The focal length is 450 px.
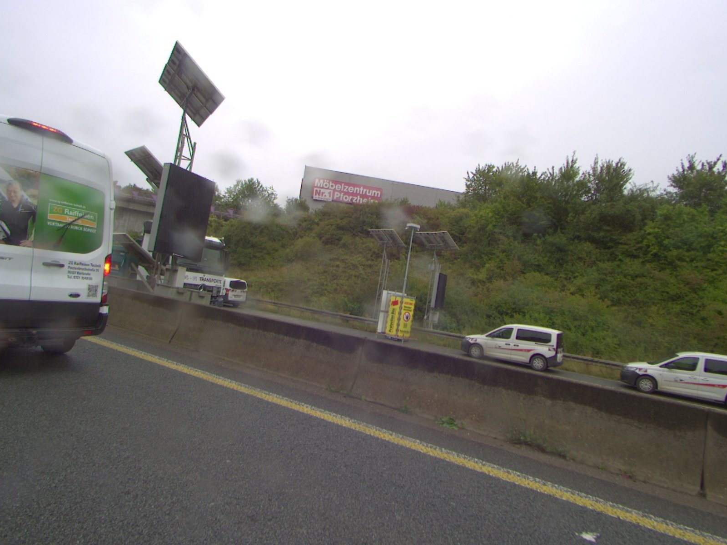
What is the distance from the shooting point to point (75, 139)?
17.4 ft

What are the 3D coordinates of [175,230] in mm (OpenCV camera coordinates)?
(-4500, -952, 10772)

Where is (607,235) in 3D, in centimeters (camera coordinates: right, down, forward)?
(1728, -249, 3188)

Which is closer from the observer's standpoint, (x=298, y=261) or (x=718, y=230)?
(x=718, y=230)

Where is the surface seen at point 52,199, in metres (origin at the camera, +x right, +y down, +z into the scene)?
(-3.54, -0.80, 5.12)

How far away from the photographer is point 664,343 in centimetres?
2297

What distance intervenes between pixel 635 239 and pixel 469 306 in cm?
1249

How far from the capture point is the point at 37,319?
4992 mm

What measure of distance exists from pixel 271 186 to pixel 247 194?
4.15 metres

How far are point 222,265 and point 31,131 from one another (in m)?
10.9

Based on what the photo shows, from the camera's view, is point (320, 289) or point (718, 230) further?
point (320, 289)

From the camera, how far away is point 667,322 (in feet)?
78.4

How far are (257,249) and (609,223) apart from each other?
97.9 ft

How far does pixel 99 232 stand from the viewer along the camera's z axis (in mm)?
5600

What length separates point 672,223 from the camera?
28.8m

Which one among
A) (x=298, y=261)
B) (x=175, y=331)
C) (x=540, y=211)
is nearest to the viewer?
(x=175, y=331)

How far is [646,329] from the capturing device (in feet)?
77.6

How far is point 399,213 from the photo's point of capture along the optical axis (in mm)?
44740

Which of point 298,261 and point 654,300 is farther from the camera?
point 298,261

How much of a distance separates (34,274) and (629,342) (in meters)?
26.3

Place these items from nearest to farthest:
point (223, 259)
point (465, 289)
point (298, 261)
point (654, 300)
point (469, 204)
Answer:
point (223, 259)
point (654, 300)
point (465, 289)
point (298, 261)
point (469, 204)

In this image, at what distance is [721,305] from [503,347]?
11.7 m

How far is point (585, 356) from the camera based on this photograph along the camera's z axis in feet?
70.4
